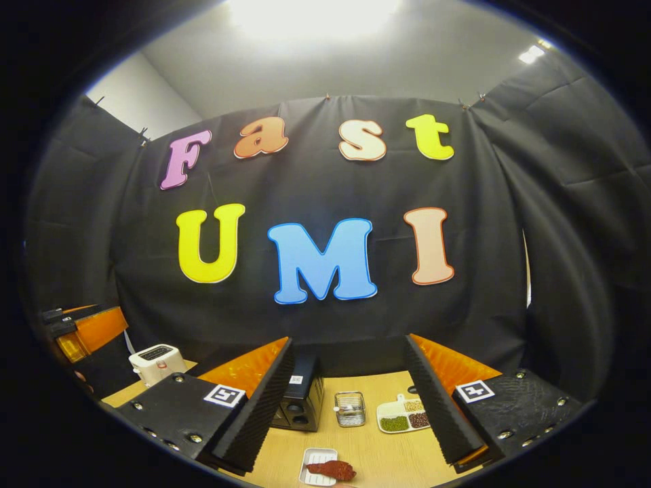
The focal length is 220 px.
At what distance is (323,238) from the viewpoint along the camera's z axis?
0.73 metres

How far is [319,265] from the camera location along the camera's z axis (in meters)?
0.72

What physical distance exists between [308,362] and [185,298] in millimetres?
556

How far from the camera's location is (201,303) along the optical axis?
2.301ft

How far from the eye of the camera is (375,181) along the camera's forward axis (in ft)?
2.50

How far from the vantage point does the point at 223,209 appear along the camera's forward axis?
2.454 ft

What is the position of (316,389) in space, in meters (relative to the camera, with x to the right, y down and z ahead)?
(-0.034, 0.425, 0.442)

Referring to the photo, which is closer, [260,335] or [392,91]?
[260,335]

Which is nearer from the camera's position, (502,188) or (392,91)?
(502,188)

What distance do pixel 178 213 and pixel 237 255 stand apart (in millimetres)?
353

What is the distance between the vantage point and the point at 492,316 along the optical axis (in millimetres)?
612

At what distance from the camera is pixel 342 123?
2.642ft

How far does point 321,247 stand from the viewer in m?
0.73

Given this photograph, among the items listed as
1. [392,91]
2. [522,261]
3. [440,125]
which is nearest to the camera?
[522,261]

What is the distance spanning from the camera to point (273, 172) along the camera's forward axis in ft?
2.52

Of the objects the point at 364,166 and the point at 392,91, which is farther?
the point at 392,91

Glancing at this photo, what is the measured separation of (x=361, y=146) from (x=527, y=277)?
36.70 inches

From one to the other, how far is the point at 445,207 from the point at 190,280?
3.392ft

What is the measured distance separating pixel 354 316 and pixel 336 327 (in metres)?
0.08

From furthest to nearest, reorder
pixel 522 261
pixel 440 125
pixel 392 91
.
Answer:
pixel 392 91
pixel 440 125
pixel 522 261

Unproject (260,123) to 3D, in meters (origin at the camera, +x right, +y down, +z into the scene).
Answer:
(-0.307, -0.618, 0.813)

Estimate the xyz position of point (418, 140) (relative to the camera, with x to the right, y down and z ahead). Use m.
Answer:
(0.389, -0.514, 0.779)

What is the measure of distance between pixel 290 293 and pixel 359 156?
2.063ft
